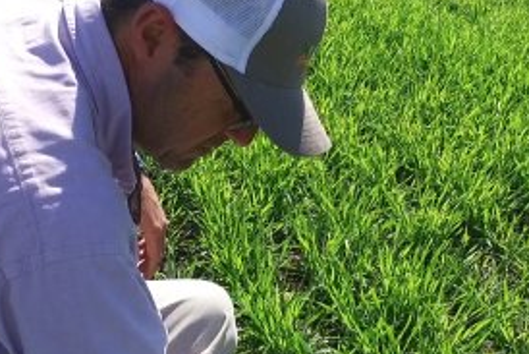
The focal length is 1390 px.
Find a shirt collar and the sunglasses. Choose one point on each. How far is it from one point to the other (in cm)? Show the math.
Shirt collar: pixel (103, 84), depth ≈ 164.4 cm
Sunglasses: pixel (234, 97), depth ≈ 164.2 cm
Gap in the image plane ≈ 15.7 cm
Depth gap = 164.4 − 164.2 = 0.2 cm
Distance = √(gap in the image plane² + depth gap²) = √(15.7² + 0.2²) = 15.7 cm
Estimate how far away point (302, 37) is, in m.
1.654
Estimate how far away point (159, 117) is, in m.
1.660
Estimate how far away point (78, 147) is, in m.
1.567
